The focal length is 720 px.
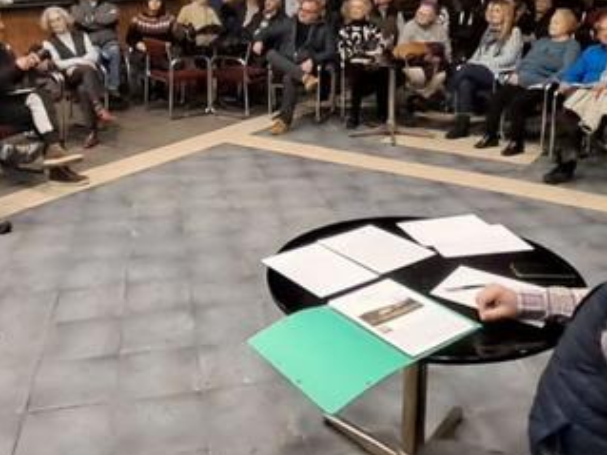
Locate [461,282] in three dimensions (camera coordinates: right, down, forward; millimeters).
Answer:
(397, 131, 1861)

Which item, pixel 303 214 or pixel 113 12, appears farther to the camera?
pixel 113 12

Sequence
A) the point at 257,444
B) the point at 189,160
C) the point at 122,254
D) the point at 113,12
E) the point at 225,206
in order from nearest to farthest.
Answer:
the point at 257,444, the point at 122,254, the point at 225,206, the point at 189,160, the point at 113,12

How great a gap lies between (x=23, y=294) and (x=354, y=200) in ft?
6.74

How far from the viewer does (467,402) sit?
2570mm

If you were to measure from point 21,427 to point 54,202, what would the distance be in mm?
2245

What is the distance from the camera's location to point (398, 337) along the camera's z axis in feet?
5.22

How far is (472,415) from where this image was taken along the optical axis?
2.50 m

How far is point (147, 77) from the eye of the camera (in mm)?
7064

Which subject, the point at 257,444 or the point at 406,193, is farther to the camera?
the point at 406,193

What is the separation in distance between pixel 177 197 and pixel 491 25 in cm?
334

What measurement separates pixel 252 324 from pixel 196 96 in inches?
193

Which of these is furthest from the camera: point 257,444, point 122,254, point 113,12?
point 113,12

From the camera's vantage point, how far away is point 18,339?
2892 millimetres

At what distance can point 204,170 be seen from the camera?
508 cm

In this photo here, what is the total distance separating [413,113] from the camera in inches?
274

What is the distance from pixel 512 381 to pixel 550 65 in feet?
12.2

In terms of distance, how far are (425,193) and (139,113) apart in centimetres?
344

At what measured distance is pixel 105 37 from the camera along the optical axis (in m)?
7.12

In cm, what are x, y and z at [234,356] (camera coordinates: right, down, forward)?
(-26, 48, 280)

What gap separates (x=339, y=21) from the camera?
7352 mm

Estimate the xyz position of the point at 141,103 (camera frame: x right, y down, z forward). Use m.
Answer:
(-1.70, -1.31, 7.42)

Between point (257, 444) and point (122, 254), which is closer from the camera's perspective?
point (257, 444)
